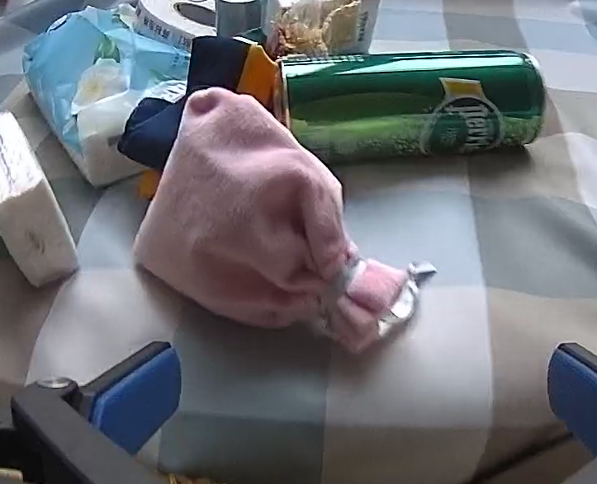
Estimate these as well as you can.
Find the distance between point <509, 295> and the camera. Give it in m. 0.250
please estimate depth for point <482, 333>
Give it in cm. 23.7
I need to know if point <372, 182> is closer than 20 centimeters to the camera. nope
